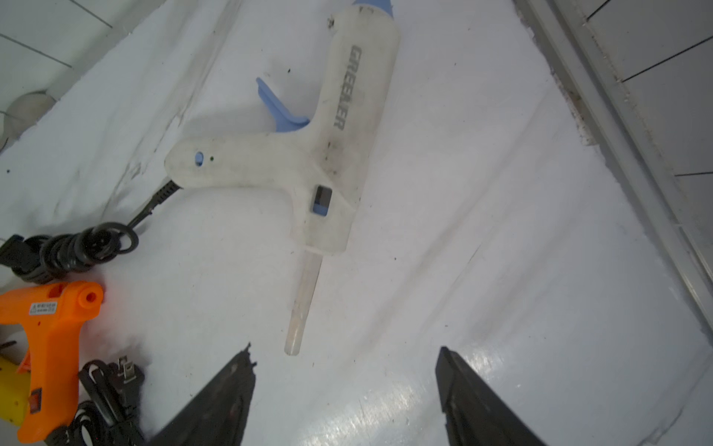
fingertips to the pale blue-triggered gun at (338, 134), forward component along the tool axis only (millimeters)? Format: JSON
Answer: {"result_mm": 90}
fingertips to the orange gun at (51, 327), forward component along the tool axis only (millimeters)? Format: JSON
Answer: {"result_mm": 79}
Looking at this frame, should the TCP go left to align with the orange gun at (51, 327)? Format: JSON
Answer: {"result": true}
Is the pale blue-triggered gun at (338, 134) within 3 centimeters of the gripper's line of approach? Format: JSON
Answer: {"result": false}
